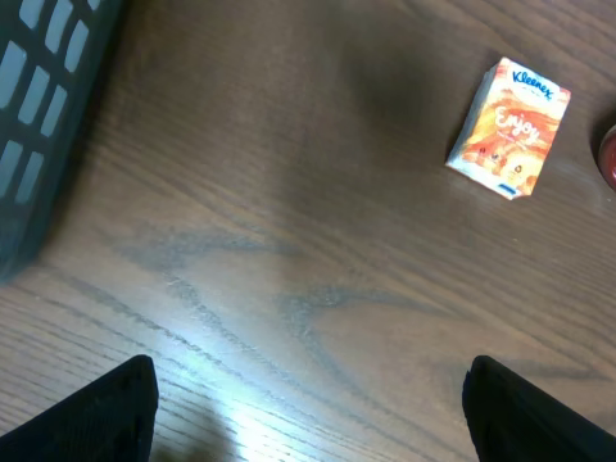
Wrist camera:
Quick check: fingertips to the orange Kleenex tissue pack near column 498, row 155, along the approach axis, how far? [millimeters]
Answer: 175 mm.
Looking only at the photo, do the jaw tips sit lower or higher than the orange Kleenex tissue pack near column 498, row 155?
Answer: Lower.
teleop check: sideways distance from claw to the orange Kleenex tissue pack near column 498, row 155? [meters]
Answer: 0.115 m right.
